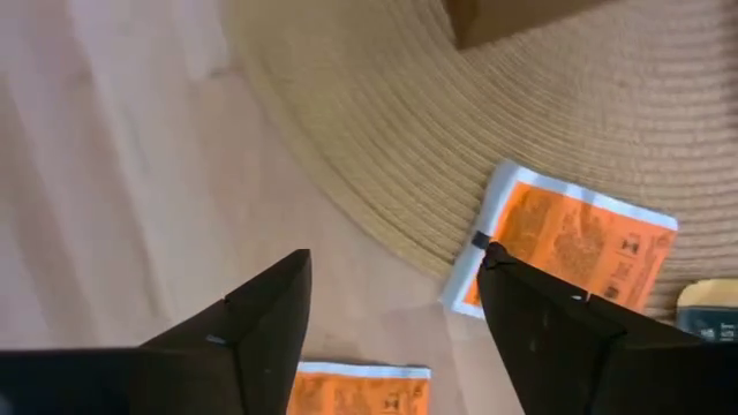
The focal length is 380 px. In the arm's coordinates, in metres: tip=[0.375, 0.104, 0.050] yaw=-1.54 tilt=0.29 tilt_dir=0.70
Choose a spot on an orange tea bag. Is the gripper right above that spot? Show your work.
Orange tea bag: at (595, 240)
Spot straight below the gripper: (414, 230)
Error right in the image ≈ 0.073 m
Error up in the image ≈ 0.000 m
Image right, in the arm's axes = (cos(yaw), sin(yaw)) = (cos(-1.54), sin(-1.54)) = (0.031, -1.000)
Image up, in the arm's axes = (-sin(yaw), cos(yaw)) = (1.000, 0.031)
Move = error right × image right + error up × image up = 0.073 × (0.031, -1.000) + 0.000 × (1.000, 0.031) = (0.002, -0.073) m
New position = tip + move = (0.375, 0.104) + (0.002, -0.073) = (0.377, 0.031) m
Length of the move = √(0.002² + (-0.073)²) = 0.073 m
Lined up (within 0.02 m)? 0.073 ≥ 0.02, so no
